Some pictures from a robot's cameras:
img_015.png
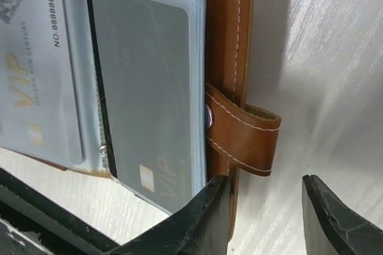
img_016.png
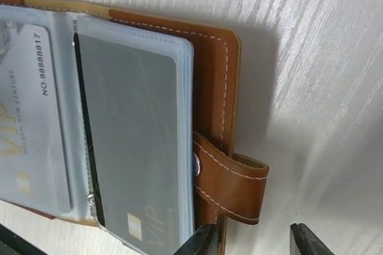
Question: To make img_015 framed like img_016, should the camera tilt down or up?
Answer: up

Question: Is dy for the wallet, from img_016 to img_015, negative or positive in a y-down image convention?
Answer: negative

